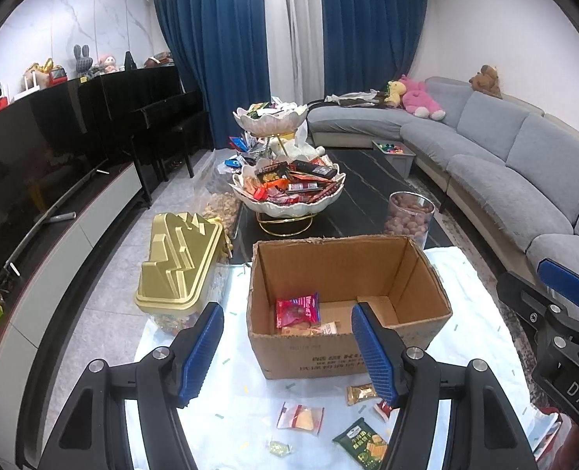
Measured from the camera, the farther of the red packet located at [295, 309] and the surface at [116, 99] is the surface at [116, 99].
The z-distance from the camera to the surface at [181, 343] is 3.1 in.
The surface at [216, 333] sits 4.0 in from the camera.
